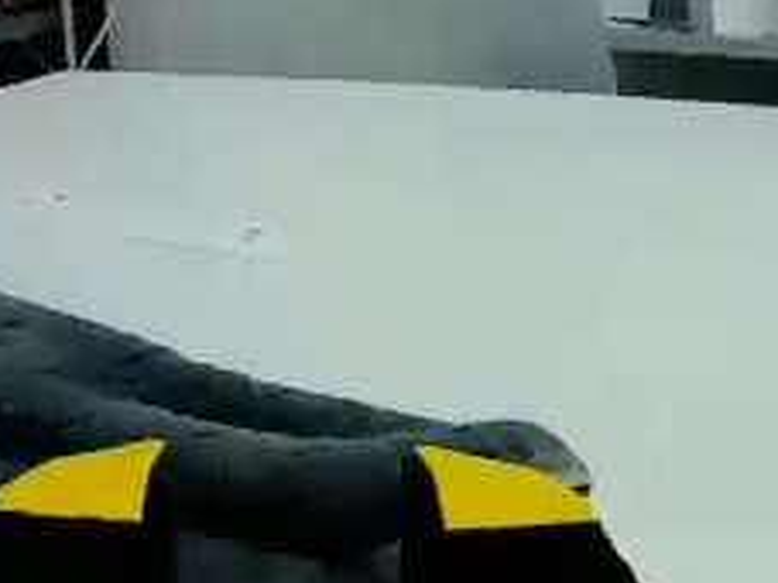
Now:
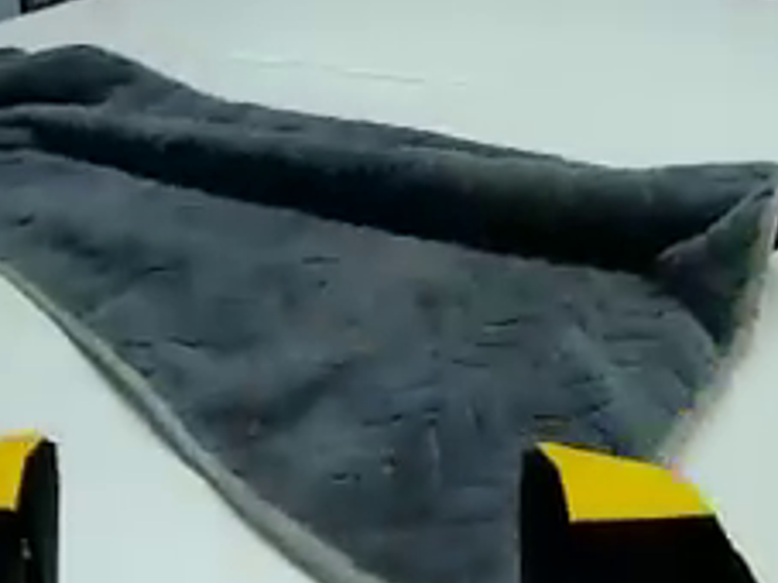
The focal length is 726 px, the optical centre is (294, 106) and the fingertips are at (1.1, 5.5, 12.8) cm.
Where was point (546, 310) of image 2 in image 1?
out of view
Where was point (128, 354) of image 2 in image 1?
out of view
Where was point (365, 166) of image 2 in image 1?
[41, 412]
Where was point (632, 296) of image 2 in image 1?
out of view
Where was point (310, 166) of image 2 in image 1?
out of view
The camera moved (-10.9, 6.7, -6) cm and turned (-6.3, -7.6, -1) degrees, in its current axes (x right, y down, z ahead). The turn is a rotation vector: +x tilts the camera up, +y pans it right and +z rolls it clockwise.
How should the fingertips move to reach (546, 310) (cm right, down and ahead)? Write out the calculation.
Same point in image 1: out of view, so can't triangulate
Estimated depth ≈ 28.1 cm
Right of the camera ≈ 10.5 cm
Down from the camera ≈ 8.5 cm
Offset = (right, down, depth) - fingertips = (10.5, 8.5, 28.1) - (1.1, 5.5, 12.8) = (9.4, 3.0, 15.3) cm
Between the fingers? no
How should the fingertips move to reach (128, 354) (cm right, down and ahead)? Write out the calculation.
Same point in image 1: out of view, so can't triangulate
Estimated depth ≈ 27.4 cm
Right of the camera ≈ -6.6 cm
Down from the camera ≈ 10.0 cm
Offset = (right, down, depth) - fingertips = (-6.6, 10.0, 27.4) - (1.1, 5.5, 12.8) = (-7.7, 4.5, 14.6) cm
Between the fingers? no
